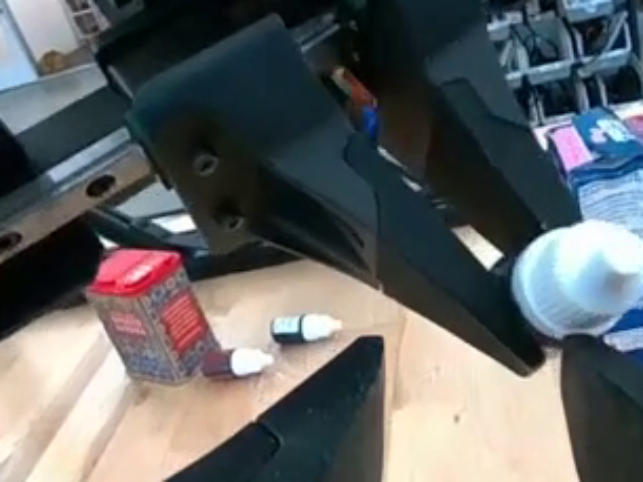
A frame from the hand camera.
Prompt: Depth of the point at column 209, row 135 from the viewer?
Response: 122 millimeters

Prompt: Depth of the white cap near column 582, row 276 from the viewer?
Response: 96 millimeters

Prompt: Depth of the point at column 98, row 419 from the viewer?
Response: 479 millimeters

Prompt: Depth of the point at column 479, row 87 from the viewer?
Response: 129 millimeters

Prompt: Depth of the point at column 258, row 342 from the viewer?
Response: 500 millimeters

